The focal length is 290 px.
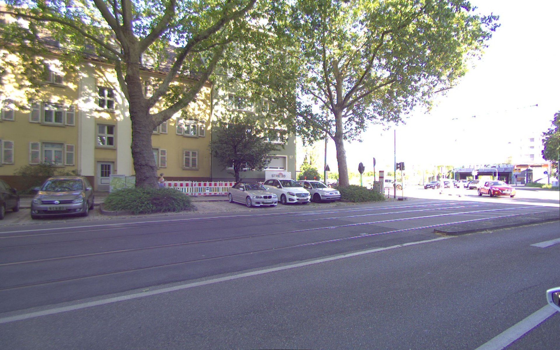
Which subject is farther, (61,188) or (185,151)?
(185,151)

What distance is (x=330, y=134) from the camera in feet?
75.4

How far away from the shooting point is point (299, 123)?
64.8 ft

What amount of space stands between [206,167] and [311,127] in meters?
12.4

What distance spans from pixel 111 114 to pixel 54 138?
13.8ft

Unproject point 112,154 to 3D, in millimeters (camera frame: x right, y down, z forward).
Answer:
(-13836, -1780, 23464)

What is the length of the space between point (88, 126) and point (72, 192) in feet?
45.7

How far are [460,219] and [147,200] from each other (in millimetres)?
12637

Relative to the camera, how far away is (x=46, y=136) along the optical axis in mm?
21298

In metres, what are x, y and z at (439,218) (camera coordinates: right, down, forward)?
(5.61, 1.41, 10.21)

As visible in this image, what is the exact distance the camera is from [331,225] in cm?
859

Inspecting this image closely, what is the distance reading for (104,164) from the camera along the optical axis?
76.6ft

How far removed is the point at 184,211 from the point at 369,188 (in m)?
13.9

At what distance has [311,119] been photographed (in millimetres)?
19319

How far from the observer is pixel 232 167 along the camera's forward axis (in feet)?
94.5

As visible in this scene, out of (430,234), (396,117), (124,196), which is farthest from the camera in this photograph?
(396,117)

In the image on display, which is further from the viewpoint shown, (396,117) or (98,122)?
(396,117)

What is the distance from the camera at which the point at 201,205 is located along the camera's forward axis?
1515 centimetres

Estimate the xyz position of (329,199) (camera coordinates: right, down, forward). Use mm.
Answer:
(3280, 1474, 19997)

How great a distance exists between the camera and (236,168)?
85.7 feet

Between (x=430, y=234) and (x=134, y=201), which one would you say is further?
(x=134, y=201)

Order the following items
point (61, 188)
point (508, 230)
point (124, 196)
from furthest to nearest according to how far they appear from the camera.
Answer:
1. point (124, 196)
2. point (61, 188)
3. point (508, 230)

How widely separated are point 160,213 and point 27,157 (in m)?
15.8
